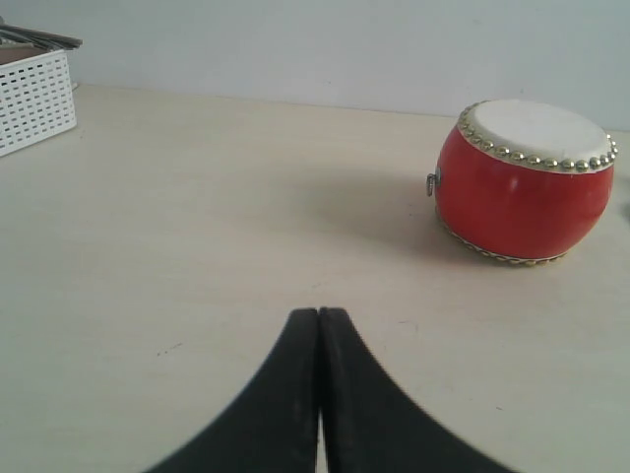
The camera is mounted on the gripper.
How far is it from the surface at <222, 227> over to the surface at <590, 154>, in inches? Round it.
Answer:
Estimated: 12 in.
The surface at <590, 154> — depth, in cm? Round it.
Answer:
36 cm from the camera.
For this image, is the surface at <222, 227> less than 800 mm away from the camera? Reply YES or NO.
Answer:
YES.
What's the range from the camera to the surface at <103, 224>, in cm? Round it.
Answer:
Roughly 43 cm.
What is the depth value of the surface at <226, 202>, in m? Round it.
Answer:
0.47 m, roughly.
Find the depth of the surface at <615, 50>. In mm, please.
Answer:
601 mm.
